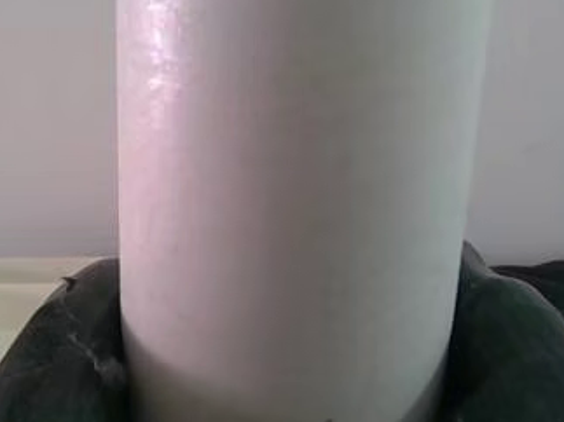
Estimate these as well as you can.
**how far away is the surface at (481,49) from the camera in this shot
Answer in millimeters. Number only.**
67

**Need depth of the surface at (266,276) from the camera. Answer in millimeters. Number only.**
62

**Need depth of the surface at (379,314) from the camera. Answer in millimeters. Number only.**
64

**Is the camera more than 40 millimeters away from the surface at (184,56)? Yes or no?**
Yes.

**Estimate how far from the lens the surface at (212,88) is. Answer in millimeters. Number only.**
61

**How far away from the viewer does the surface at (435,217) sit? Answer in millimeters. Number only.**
66

